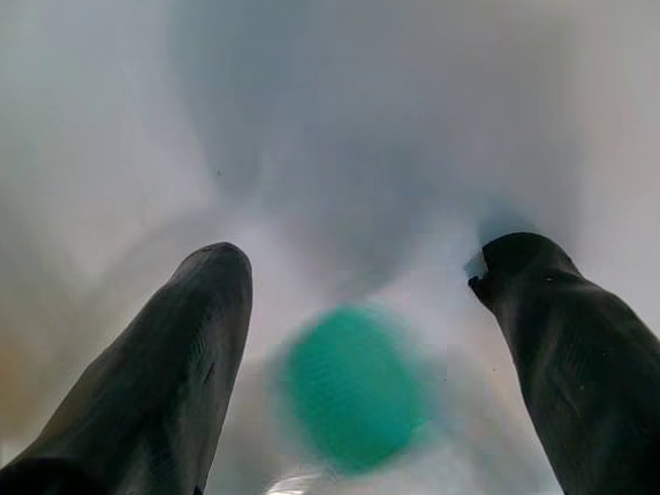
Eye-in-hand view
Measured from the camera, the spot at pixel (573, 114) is 3.6 inches away.
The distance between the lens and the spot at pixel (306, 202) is 4.4 inches.
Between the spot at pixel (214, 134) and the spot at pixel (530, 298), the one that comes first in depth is the spot at pixel (530, 298).
